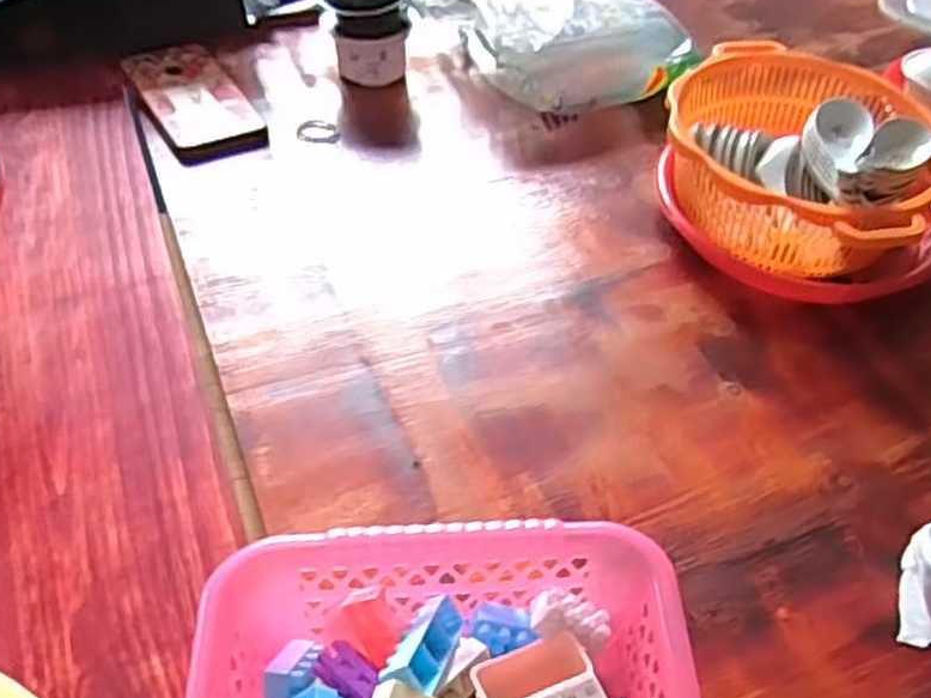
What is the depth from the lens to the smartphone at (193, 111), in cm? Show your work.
Edges: (122, 61), (266, 143)
True size across the view ≈ 14.1 cm
Apparent size = √((266 - 122)² + (143 - 61)²) = 166 px
Focal length ≈ 870 px
Depth = focal length · true size / apparent size = 870 · 14.1 / 166 = 73.9 cm
